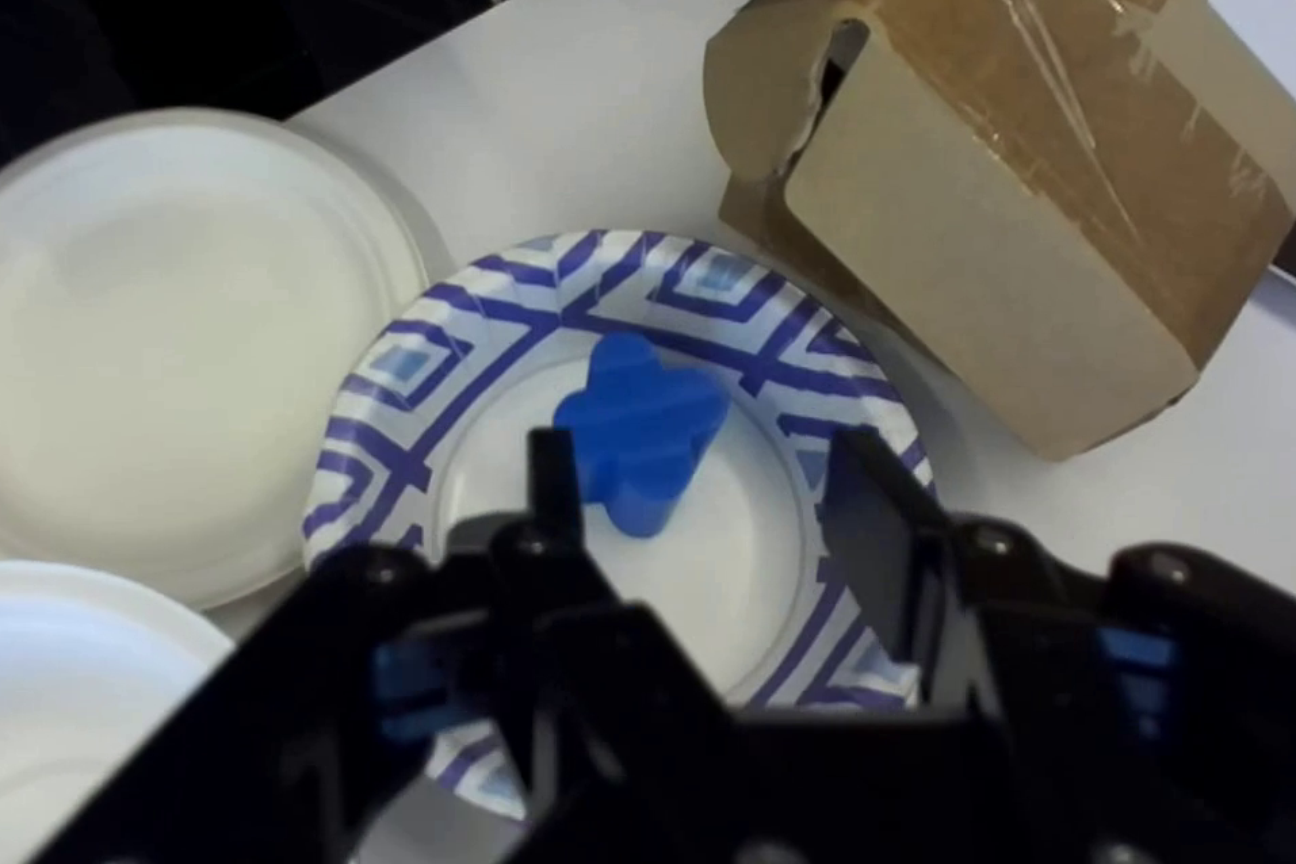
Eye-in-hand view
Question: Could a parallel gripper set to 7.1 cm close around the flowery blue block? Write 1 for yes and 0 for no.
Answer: 1

